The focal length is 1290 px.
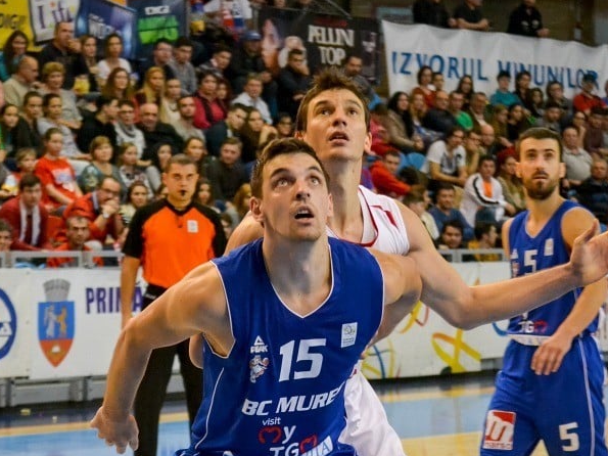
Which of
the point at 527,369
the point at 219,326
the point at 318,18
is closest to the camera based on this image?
the point at 219,326

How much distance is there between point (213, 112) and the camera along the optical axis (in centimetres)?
1692

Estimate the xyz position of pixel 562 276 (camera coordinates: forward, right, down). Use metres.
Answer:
(4.97, 0.99, 0.19)

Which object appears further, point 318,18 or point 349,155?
point 318,18

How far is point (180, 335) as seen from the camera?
14.4ft

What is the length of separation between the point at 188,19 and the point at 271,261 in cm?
1391

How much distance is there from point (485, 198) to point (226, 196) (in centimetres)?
477

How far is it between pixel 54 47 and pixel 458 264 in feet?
18.5

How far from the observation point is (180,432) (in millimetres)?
11836

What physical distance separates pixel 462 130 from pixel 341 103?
14257 mm

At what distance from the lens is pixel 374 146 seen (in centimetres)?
1859

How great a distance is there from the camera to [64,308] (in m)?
12.9

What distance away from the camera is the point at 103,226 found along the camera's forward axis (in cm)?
1379

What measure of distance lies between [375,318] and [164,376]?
4.89m

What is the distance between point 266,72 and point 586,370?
491 inches

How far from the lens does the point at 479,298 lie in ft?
16.5

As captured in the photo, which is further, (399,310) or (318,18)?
(318,18)

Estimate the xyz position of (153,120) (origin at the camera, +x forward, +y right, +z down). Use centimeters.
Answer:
(1562, -182, -131)

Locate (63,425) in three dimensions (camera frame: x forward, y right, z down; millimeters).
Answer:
(12270, -2301, 1895)

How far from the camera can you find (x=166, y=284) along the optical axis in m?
9.30

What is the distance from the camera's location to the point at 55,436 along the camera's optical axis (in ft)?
38.2

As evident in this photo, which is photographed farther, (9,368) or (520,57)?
(520,57)

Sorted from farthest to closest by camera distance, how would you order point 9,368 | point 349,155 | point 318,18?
point 318,18, point 9,368, point 349,155
